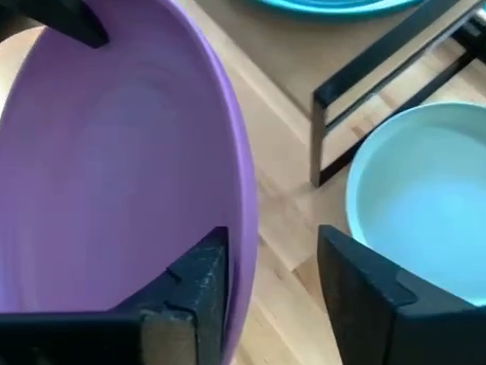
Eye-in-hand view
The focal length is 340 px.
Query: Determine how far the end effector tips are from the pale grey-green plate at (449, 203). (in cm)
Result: 26.6 cm from the fingertips.
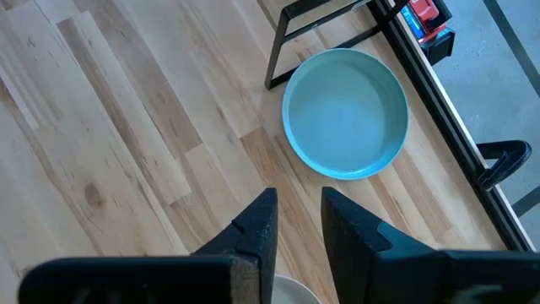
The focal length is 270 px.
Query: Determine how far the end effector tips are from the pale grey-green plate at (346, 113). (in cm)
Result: 31.7 cm from the fingertips.
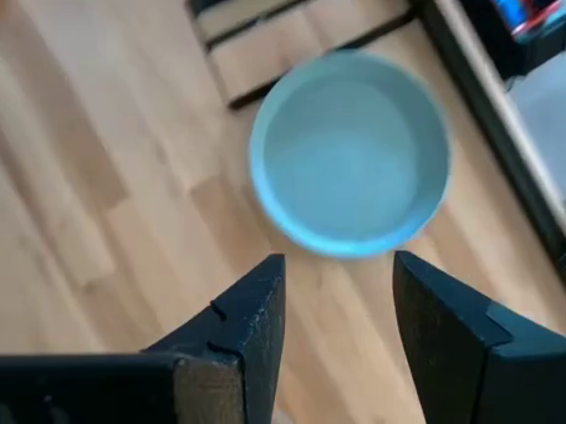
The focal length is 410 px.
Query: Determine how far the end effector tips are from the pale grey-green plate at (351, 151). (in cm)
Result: 28.8 cm from the fingertips.
